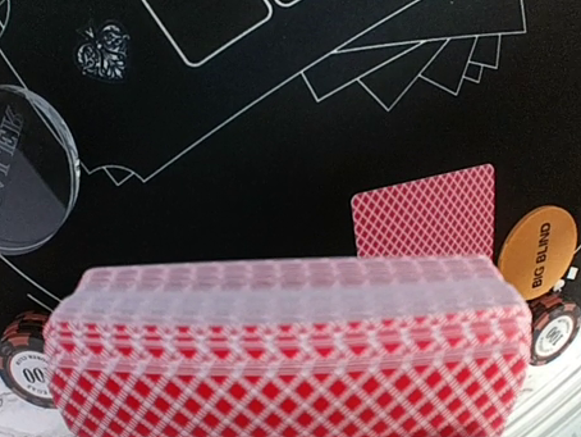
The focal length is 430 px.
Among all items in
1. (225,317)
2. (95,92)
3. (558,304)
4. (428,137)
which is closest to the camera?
(225,317)

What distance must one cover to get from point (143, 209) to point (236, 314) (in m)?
0.108

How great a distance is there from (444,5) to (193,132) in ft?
0.328

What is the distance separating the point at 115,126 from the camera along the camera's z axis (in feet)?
0.439

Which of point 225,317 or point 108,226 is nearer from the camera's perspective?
point 225,317

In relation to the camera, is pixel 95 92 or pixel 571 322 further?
pixel 571 322

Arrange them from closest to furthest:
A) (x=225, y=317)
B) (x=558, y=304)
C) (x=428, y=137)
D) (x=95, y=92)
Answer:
(x=225, y=317) < (x=95, y=92) < (x=428, y=137) < (x=558, y=304)

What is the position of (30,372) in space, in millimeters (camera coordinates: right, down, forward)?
(-104, 62, 145)

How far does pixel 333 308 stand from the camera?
5.0cm

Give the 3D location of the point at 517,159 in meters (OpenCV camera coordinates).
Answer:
(0.096, -0.024, 0.164)

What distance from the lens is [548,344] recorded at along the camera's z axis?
0.633 ft

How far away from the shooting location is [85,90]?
0.127 metres

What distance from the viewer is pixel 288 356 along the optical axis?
1.82 inches

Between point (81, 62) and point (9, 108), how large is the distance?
0.094ft

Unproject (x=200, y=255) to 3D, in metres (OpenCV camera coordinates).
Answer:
(-0.033, 0.014, 0.156)

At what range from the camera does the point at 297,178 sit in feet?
0.497

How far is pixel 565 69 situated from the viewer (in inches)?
5.99

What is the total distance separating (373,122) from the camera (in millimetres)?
148

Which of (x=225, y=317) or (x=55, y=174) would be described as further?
(x=55, y=174)

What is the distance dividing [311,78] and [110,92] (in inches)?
2.64

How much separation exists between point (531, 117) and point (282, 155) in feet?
0.348

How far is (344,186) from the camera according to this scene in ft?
0.510
